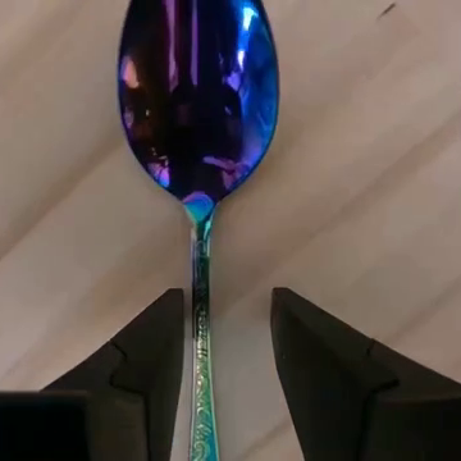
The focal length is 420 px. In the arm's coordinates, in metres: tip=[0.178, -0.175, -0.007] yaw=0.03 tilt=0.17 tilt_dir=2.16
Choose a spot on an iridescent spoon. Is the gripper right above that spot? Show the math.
Iridescent spoon: at (199, 83)
Spot straight below the gripper: (234, 297)
Gap right in the image ≈ -0.008 m
Gap up in the image ≈ 0.054 m
Image right, in the arm's axes = (cos(yaw), sin(yaw)) = (cos(0.03), sin(0.03)) = (1.000, 0.030)
Image up, in the arm's axes = (-sin(yaw), cos(yaw)) = (-0.030, 1.000)
Move = gap right * image right + gap up * image up = -0.008 * (1.000, 0.030) + 0.054 * (-0.030, 1.000) = (-0.010, 0.054) m
Target = tip + move = (0.178, -0.175) + (-0.010, 0.054) = (0.168, -0.121) m
Length of the move = sqrt((-0.010)^2 + 0.054^2) = 0.055 m
Lined up (within 0.02 m)? 0.055 >= 0.02, so no
